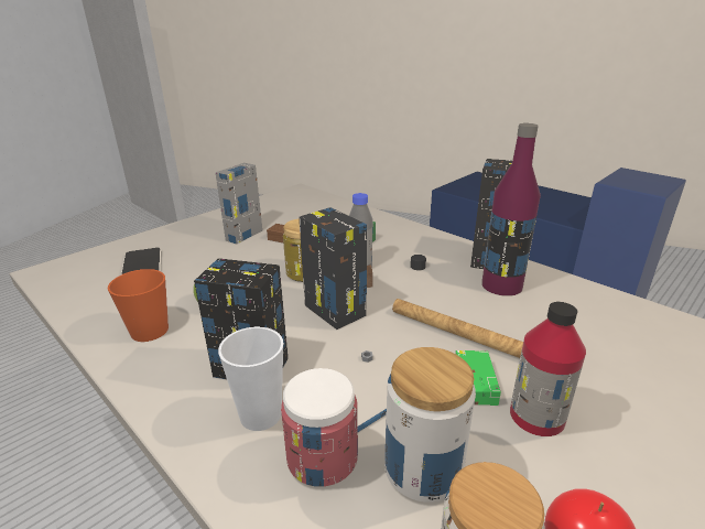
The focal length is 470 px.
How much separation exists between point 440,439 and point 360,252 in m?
0.355

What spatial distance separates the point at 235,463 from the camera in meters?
0.549

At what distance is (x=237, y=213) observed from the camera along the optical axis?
1.047 m

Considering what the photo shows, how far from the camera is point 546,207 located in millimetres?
1825

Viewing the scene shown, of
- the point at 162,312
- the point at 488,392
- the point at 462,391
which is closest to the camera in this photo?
the point at 462,391

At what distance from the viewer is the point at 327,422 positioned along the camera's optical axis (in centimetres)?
47.5

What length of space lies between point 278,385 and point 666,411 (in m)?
0.506

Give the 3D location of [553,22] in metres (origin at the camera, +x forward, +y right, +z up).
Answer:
(2.461, 1.055, 1.268)

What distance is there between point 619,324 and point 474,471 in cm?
51.2

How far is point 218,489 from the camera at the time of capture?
0.519m

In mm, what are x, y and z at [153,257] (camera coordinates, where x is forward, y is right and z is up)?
(999, -423, 15)

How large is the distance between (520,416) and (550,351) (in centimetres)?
10.9

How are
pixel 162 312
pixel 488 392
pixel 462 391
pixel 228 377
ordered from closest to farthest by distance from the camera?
pixel 462 391
pixel 228 377
pixel 488 392
pixel 162 312

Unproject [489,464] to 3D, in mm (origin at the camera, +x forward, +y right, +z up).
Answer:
(416, 122, -177)

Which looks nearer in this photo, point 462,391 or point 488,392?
point 462,391

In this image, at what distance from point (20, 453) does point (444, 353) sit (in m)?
1.603

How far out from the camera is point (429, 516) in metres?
0.490

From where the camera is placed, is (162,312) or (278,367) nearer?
(278,367)

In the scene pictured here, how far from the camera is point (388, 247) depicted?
1049 mm

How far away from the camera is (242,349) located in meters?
0.597

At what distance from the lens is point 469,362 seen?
0.666 meters

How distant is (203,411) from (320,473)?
0.665ft
